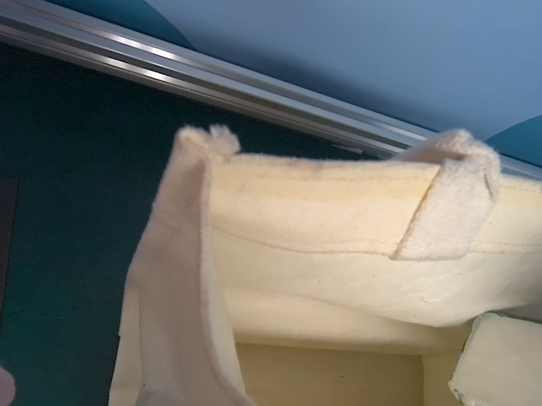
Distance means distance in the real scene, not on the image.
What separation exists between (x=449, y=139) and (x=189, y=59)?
0.316 meters

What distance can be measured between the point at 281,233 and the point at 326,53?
0.324 m

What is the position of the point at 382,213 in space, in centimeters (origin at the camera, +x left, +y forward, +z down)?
(-4.0, 13.0, 0.4)

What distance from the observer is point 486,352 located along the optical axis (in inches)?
7.99

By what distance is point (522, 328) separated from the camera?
0.194 m

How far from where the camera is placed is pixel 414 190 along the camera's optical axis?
127mm

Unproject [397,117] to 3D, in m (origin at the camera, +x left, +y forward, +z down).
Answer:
(-0.163, 0.474, -0.101)

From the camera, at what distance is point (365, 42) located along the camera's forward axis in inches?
15.34

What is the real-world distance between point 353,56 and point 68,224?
333 mm

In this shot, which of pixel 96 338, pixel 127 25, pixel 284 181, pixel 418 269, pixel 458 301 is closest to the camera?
pixel 284 181

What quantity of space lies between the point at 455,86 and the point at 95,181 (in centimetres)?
40.4

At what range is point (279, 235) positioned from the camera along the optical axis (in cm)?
13.0

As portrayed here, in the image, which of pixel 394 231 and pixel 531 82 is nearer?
pixel 394 231

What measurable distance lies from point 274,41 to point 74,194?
24.9 centimetres

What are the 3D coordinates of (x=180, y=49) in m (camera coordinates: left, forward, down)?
(0.093, 0.387, -0.148)

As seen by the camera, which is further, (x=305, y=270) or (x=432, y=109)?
(x=432, y=109)

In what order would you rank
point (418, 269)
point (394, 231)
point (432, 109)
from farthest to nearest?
1. point (432, 109)
2. point (418, 269)
3. point (394, 231)

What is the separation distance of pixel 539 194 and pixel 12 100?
429 mm

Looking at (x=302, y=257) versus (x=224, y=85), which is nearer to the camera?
(x=302, y=257)

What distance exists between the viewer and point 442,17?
0.352 meters

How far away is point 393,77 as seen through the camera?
0.425 meters

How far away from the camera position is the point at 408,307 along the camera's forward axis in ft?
0.639

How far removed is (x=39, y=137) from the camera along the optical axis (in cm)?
35.9
